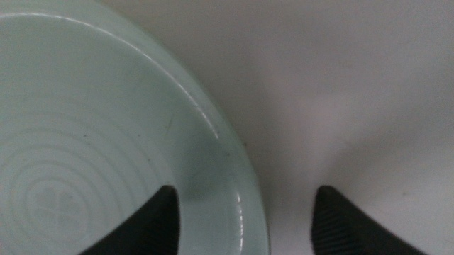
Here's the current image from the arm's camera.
the mint green bowl at [115, 129] in-plane end effector correction:
51 mm to the left and 25 mm up
axial distance tip to the mint green bowl at [115, 129]:
19 mm
